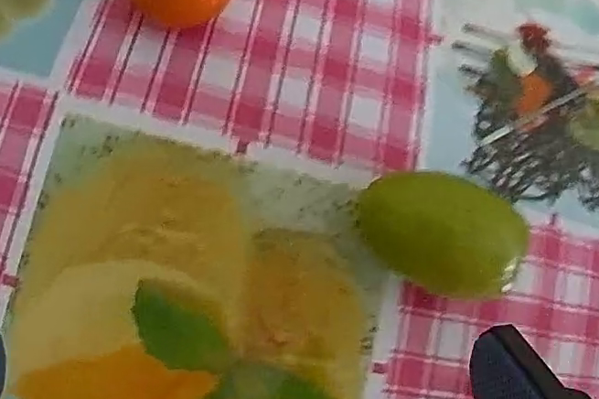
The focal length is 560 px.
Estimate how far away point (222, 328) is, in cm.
16.2
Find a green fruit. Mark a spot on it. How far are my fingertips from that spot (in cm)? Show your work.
Where the fingertips would meet: at (231, 305), depth: about 13.1 cm
Green fruit: at (433, 228), depth: about 15.0 cm
Forward = object depth - fingertip depth = 15.0 - 13.1 = 1.9 cm
Right of the fingertips: about 5.7 cm
Down from the fingertips: about -1.5 cm
Distance = sqrt(forward^2 + right^2 + down^2) = sqrt(1.9^2 + 5.7^2 + (-1.5)^2) = 6.2 cm
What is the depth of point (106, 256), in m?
0.16
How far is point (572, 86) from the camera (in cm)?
20.9
